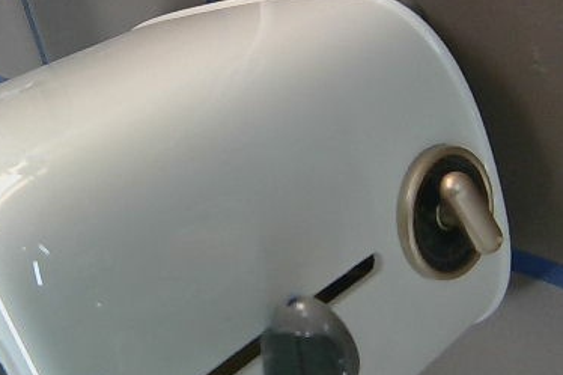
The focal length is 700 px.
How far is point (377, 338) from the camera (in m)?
0.193
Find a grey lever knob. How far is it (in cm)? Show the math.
Pixel: (464, 208)
Endpoints: (441, 181), (493, 252)
Span in the image = sqrt((493 - 441)^2 + (252 - 181)^2) = 88 px
Physical span ≈ 2.6 cm
Distance = focal length * physical span / span in the image = 700 * 2.6 / 88 = 20.7 cm
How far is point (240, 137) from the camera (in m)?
0.179
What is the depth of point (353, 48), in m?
0.206
